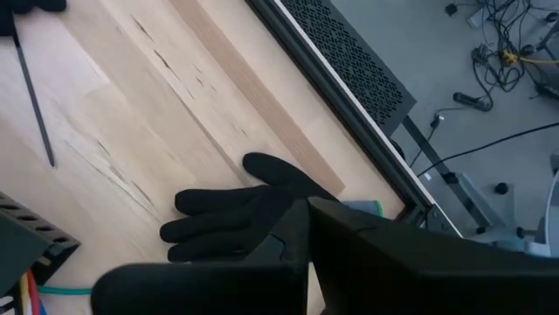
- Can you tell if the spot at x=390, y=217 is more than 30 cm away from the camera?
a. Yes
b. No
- a
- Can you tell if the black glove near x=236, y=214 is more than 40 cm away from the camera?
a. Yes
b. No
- b
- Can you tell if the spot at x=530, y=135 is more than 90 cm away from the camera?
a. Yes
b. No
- a
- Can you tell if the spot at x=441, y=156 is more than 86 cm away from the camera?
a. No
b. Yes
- b
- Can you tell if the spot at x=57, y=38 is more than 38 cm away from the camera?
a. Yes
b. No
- b
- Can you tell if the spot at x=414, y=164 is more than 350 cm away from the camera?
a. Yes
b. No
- b
